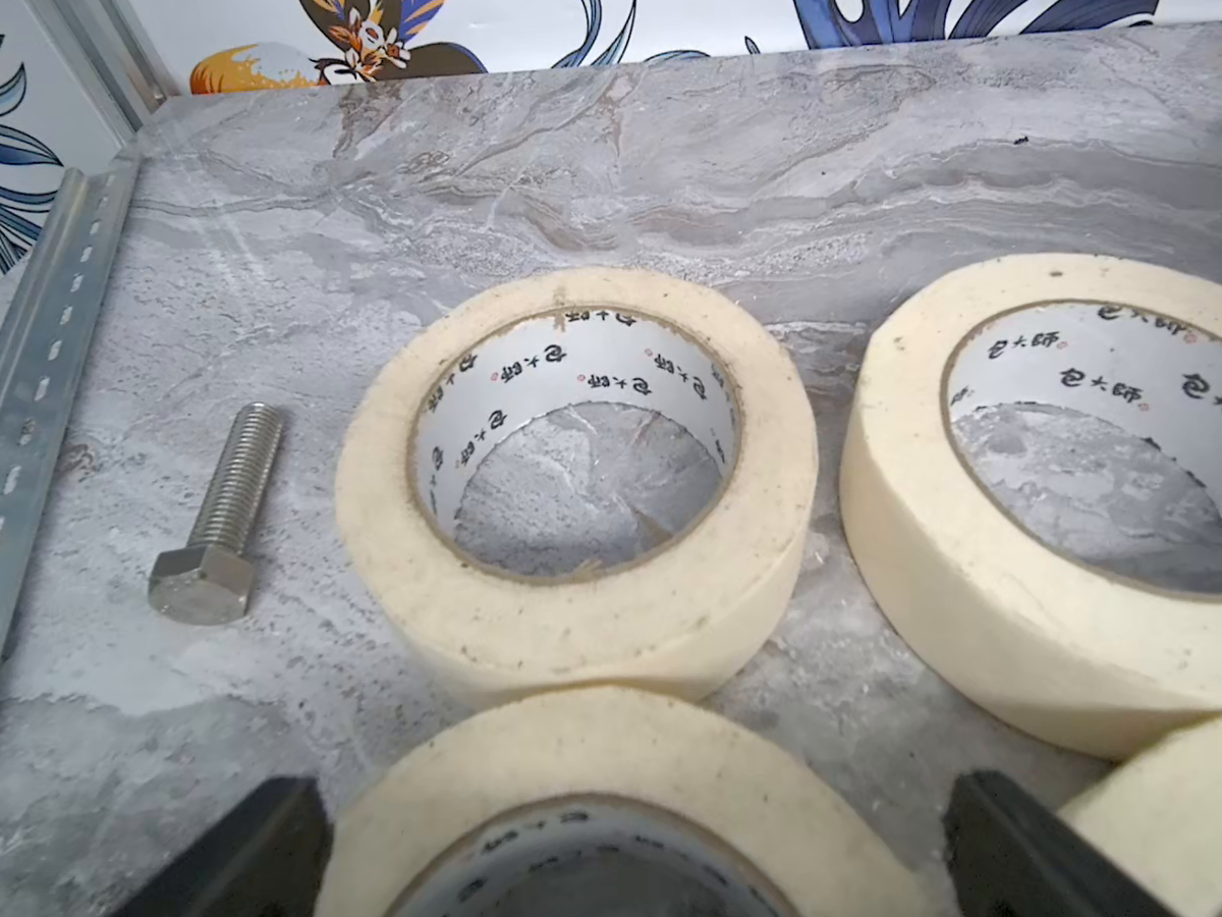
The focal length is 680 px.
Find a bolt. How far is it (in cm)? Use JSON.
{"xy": [198, 584], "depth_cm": 16.8}
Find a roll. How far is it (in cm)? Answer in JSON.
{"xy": [1094, 656], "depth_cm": 12.2}
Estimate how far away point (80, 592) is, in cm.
19.0
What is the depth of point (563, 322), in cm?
19.4
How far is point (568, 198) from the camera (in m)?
0.29
